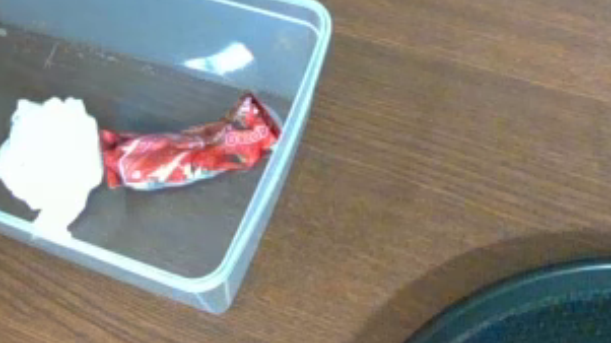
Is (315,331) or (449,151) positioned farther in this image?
(449,151)

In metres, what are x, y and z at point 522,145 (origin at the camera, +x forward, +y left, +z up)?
(0.465, -0.142, 0.016)

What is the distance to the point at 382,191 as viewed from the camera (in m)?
0.45

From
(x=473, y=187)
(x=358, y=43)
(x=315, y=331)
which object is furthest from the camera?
(x=358, y=43)

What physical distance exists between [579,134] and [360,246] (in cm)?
16.5

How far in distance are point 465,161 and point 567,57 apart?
11.1cm

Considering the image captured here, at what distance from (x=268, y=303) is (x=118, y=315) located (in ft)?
0.32

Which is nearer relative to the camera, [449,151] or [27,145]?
[27,145]

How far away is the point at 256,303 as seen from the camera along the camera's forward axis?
412 millimetres

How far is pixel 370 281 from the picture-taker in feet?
1.38

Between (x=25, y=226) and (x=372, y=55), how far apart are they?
27.3cm

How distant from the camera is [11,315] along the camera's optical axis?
404 millimetres

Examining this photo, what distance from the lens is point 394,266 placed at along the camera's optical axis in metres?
0.42

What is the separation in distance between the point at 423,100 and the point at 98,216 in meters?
0.24

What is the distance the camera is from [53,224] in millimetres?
426

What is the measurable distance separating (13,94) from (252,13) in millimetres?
203

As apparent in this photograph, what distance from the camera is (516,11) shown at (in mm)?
515

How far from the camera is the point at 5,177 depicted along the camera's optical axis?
0.42m

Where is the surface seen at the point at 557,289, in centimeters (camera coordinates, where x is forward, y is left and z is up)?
(40.7, -14.6, -7.0)

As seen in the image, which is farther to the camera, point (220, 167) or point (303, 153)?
point (303, 153)

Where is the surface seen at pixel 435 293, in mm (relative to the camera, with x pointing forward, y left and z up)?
(417, -78, -76)

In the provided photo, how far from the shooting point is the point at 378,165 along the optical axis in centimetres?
45.7

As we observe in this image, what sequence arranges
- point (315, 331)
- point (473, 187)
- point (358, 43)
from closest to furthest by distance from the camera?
1. point (315, 331)
2. point (473, 187)
3. point (358, 43)
